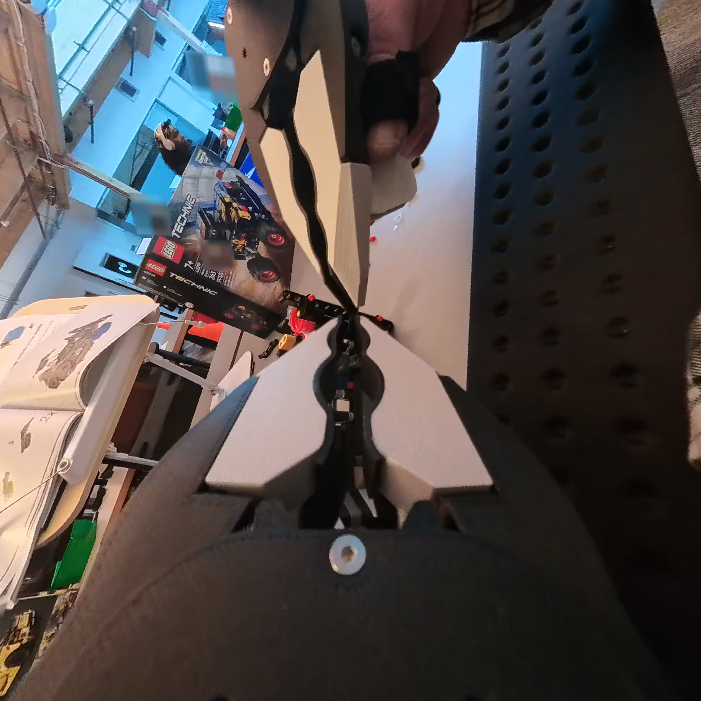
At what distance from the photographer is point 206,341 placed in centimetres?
207.6

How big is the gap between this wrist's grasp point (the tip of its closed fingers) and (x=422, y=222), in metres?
0.180

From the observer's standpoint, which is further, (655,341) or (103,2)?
(103,2)

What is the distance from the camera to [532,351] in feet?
0.479

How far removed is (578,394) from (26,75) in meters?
6.553

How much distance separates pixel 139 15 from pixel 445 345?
8.277 meters

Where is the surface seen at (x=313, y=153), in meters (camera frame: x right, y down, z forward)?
(-0.016, -0.088, 0.131)

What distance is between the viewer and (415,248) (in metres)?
0.274

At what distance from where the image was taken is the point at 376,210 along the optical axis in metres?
0.146

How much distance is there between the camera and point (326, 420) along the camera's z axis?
7.9 cm

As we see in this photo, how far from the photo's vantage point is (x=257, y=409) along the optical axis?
83mm

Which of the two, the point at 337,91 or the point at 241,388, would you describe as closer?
the point at 241,388

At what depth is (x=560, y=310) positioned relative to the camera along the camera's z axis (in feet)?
0.467

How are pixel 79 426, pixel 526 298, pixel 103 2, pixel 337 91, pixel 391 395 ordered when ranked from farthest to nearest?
pixel 103 2
pixel 79 426
pixel 526 298
pixel 337 91
pixel 391 395

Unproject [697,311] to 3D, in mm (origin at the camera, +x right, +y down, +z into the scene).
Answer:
(127, -14, 108)

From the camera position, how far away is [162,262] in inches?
14.12

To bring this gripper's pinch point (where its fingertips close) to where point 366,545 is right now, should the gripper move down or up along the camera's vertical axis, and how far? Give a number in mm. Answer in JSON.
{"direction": "down", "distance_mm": 49}

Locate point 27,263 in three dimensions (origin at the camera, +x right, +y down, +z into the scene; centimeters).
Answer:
(-545.0, -147.4, 495.8)

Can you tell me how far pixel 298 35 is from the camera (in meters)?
0.119

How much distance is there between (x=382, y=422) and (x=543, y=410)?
0.318ft

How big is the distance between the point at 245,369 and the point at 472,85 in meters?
0.471

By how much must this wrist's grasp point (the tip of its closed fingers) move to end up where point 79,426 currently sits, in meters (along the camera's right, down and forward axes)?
(-0.310, 0.102, 0.184)

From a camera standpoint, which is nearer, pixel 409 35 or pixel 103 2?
pixel 409 35

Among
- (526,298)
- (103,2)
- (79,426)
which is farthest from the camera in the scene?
(103,2)

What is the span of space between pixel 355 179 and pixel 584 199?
0.122m

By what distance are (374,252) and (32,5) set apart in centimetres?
553.3

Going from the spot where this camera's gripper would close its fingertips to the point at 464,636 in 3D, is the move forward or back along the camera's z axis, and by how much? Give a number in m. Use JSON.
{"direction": "back", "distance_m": 0.111}
